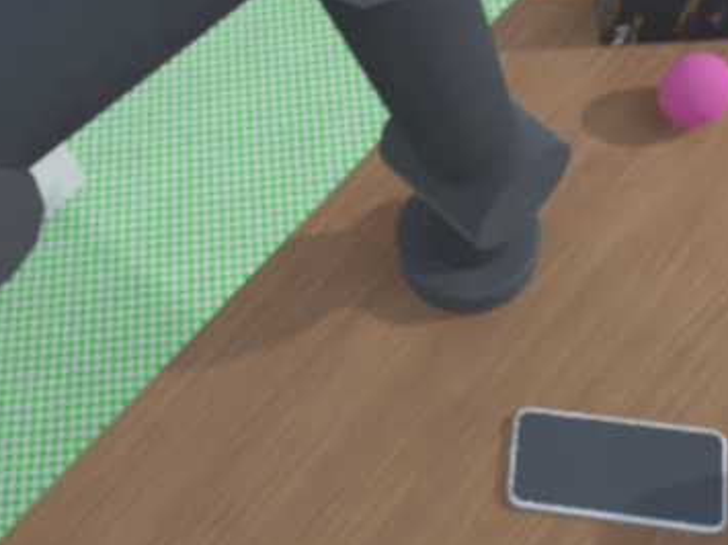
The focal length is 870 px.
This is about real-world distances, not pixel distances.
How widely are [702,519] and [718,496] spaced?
0.020m

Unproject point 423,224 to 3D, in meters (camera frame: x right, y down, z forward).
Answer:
(0.045, -0.036, 0.657)

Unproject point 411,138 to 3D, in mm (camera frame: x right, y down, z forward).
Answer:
(25, -71, 470)

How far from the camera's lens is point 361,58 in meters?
0.387

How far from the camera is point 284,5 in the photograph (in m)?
1.850

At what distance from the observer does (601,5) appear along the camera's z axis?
75.0 cm

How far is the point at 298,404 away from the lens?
2.096 ft

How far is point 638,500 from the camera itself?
0.582 metres

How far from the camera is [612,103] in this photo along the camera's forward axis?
73.4 centimetres

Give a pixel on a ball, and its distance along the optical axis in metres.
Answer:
[696,89], 0.673 metres

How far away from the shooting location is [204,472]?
62.2cm

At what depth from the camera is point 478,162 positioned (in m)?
0.496
